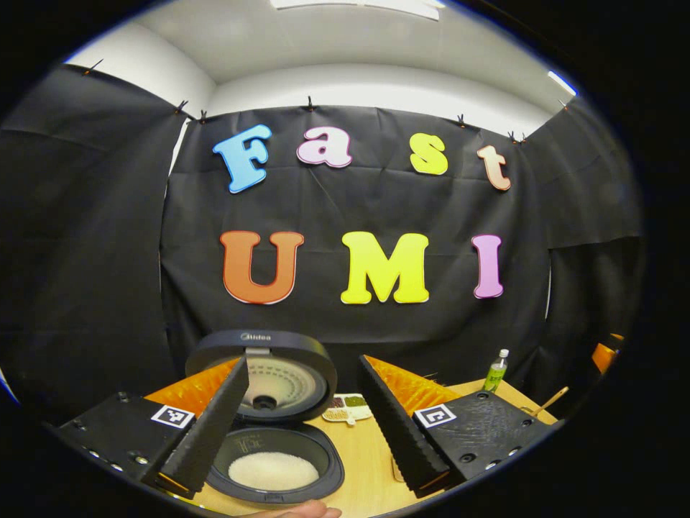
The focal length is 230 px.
distance camera to point (457, 352) ... 0.818 metres
measured depth of point (360, 188) ... 0.844 metres
depth at point (406, 406) ... 0.085 metres
point (410, 415) range from camera ... 0.077 metres
estimated 3D distance, point (360, 188) to point (176, 373) ... 1.153 metres
point (244, 309) z-depth ... 0.733 metres
